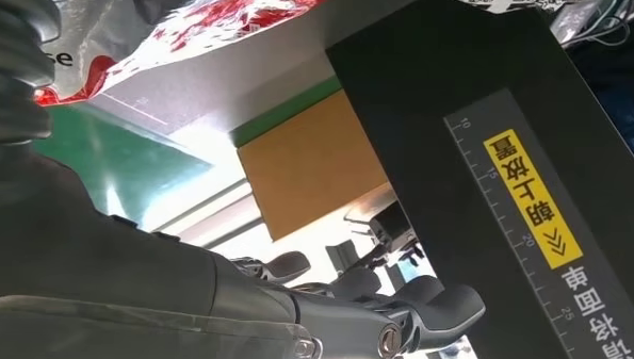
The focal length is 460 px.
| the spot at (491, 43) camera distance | 0.316 m |
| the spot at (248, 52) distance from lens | 0.327 m |
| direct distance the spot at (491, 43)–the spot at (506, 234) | 0.137 m |
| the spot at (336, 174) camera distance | 0.489 m |
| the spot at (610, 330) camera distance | 0.264 m |
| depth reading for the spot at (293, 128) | 0.516 m |
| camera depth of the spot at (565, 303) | 0.275 m |
